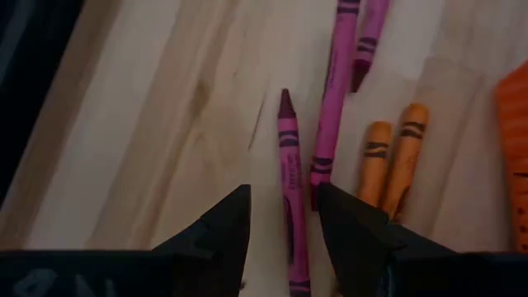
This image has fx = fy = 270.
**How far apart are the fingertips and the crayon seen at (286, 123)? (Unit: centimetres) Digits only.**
3

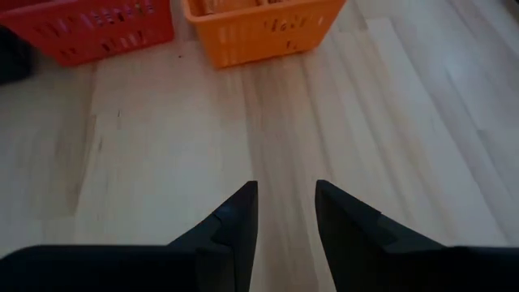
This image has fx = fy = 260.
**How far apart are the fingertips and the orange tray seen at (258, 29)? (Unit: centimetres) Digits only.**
12

